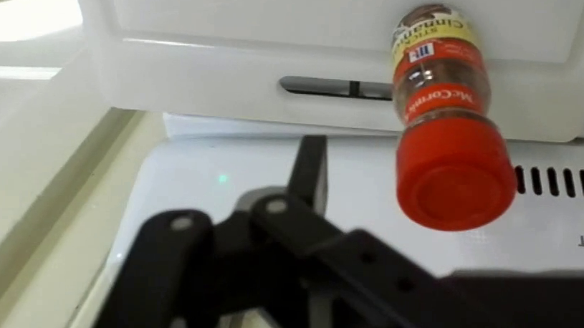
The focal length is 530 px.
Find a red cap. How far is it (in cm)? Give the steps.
Pixel: (457, 176)
Edges: (397, 175), (514, 172)
Size in the image = sqrt((514 - 397)^2 + (175 - 172)^2) = 117 px
Real size ≈ 4.1 cm
Depth = focal length * real size / size in the image = 530 * 4.1 / 117 = 18.6 cm
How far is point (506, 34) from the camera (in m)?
0.276
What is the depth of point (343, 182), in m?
0.343
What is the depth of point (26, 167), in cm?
44.0
